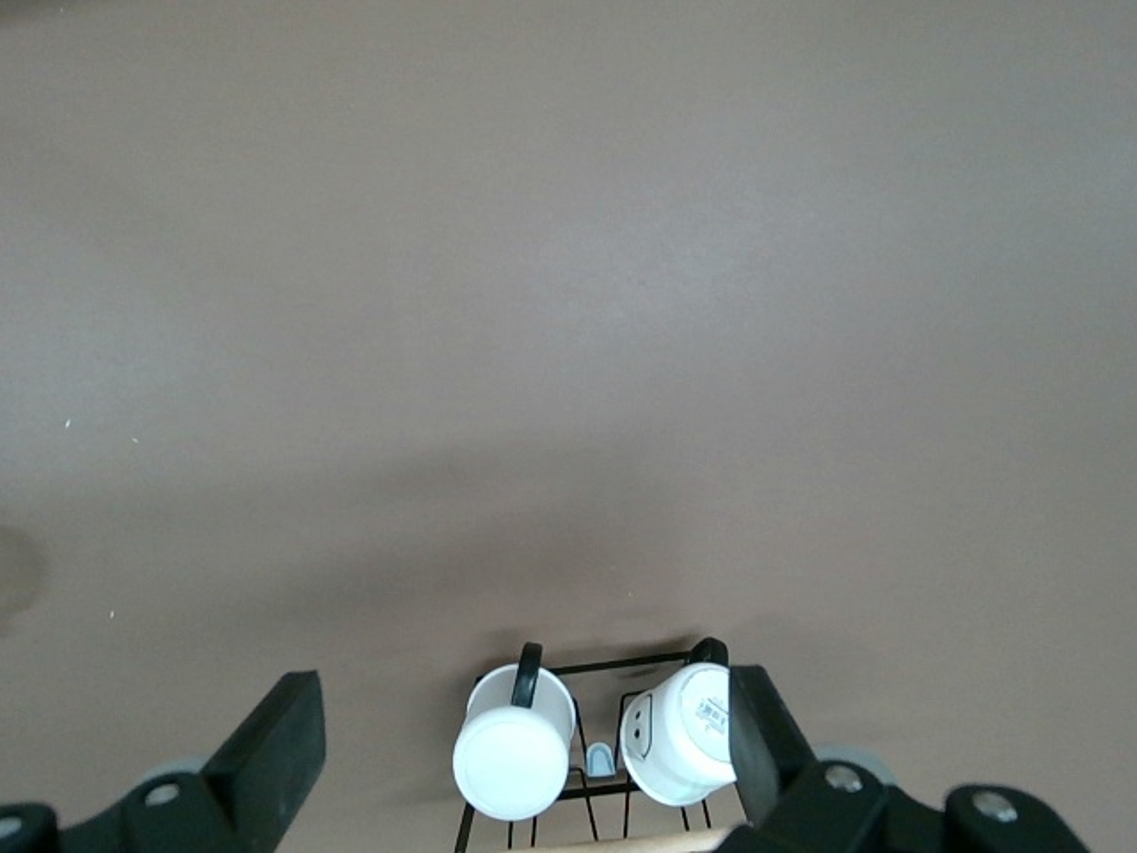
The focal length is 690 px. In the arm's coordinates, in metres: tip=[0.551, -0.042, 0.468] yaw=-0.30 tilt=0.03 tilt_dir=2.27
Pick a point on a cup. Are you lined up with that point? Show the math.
Cup: pixel (510, 750)
Where the gripper would land: (568, 442)
Error right in the image ≈ -0.044 m
Error up in the image ≈ -0.214 m
Image right, in the arm's axes = (cos(yaw), sin(yaw)) = (cos(-0.30), sin(-0.30)) = (0.955, -0.296)
Image up, in the arm's axes = (-sin(yaw), cos(yaw)) = (0.296, 0.955)
Move = error right × image right + error up × image up = -0.044 × (0.955, -0.296) + (-0.214) × (0.296, 0.955) = (-0.105, -0.191) m
Target = tip + move = (0.551, -0.042) + (-0.105, -0.191) = (0.446, -0.233) m
Length of the move = √((-0.105)² + (-0.191)²) = 0.218 m
Lined up (within 0.02 m)? 0.218 ≥ 0.02, so no
